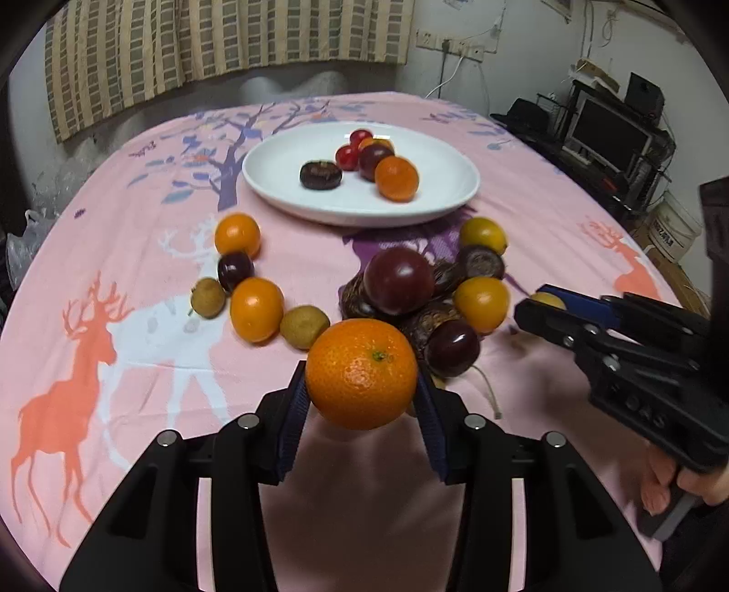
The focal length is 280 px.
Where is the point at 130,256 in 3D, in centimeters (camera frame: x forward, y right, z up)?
(20.1, -22.2, 4.2)

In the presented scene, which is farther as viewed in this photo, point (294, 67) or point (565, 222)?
point (294, 67)

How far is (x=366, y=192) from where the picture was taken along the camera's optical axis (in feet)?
0.887

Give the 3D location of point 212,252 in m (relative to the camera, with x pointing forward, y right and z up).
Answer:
(0.214, -0.127, 0.041)

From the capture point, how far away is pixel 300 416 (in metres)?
0.094

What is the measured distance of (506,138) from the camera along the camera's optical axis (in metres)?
0.447

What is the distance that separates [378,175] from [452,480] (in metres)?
0.247

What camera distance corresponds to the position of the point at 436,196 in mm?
273

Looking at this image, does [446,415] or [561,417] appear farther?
[561,417]

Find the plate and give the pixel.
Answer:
[451, 200]

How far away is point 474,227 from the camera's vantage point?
0.207m

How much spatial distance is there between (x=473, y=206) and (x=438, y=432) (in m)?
0.272

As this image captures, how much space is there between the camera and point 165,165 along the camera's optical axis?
12.73 inches

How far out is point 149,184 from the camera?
285 millimetres

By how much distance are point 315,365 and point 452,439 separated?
0.055m

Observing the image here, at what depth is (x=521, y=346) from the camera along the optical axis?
0.173m

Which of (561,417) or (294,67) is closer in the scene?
(561,417)
